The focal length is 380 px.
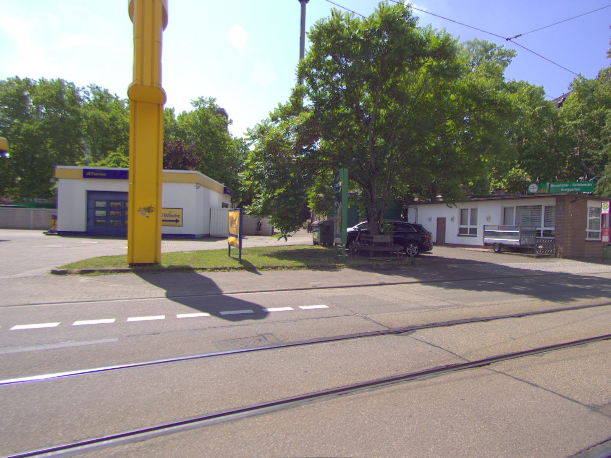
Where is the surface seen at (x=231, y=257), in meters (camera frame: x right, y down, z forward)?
(-2.45, 0.90, 12.66)

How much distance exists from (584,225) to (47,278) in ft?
85.3

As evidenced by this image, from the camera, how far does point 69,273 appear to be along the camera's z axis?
31.9ft

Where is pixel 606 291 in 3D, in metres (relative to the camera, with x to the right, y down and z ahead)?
(7.70, 1.53, 9.25)

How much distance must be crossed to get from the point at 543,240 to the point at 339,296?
59.7 ft

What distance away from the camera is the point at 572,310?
6.88 m

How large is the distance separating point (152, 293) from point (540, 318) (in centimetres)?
749

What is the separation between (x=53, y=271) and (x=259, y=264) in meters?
5.33

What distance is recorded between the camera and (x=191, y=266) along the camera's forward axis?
11021mm

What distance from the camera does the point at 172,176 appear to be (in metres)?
26.2

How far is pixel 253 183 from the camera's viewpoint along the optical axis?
605 inches

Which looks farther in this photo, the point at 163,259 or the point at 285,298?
the point at 163,259

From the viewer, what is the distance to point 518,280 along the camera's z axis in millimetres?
10730

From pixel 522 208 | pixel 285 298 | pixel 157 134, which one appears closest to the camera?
pixel 285 298

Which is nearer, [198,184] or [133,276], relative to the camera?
[133,276]

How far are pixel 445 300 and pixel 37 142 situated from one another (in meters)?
51.2

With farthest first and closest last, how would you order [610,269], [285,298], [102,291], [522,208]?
[522,208]
[610,269]
[102,291]
[285,298]

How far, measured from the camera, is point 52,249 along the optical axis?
15588 mm

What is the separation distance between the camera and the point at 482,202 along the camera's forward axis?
2451cm

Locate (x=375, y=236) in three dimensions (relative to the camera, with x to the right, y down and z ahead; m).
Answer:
(2.93, 0.30, 15.50)

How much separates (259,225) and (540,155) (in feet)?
127

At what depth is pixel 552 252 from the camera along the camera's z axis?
20.2m

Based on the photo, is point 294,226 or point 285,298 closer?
point 285,298
